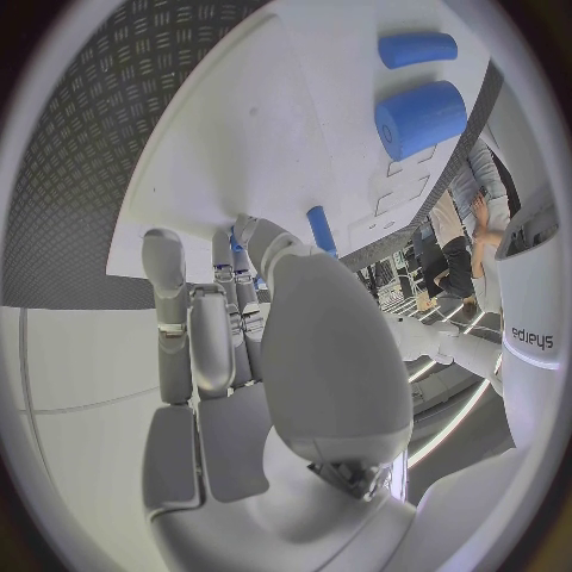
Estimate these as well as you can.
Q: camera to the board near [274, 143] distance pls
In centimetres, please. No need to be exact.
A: Roughly 7 cm.
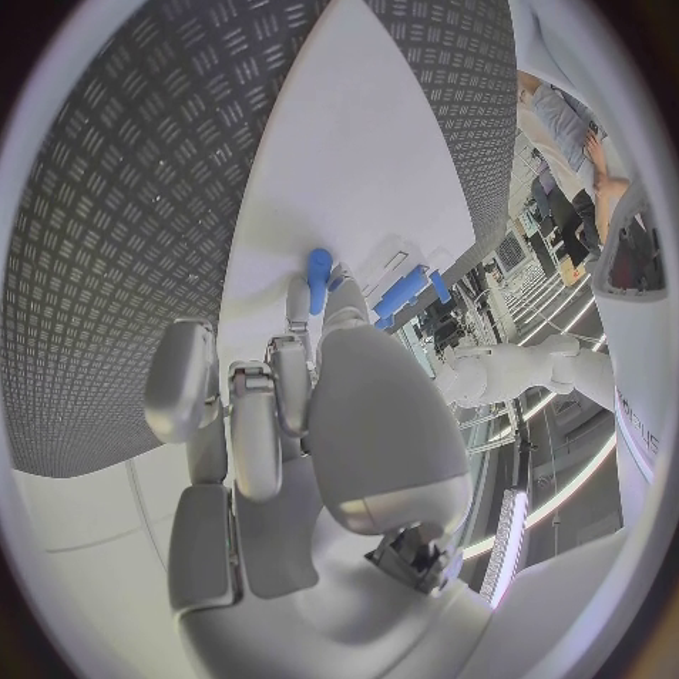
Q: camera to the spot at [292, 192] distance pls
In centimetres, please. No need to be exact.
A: Roughly 7 cm.
